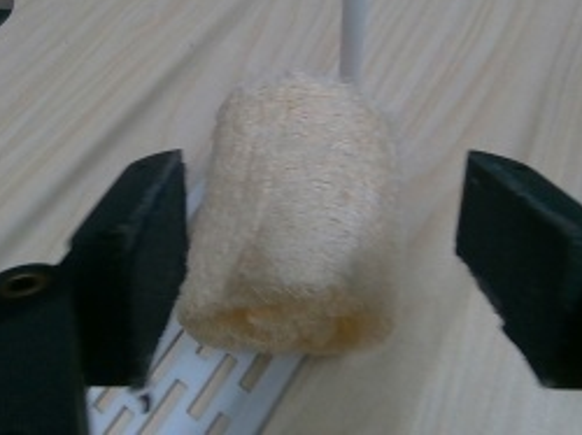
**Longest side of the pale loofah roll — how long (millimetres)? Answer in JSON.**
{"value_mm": 82}

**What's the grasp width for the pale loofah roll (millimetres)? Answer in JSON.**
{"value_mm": 54}

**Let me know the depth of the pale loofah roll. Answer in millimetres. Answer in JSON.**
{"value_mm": 127}

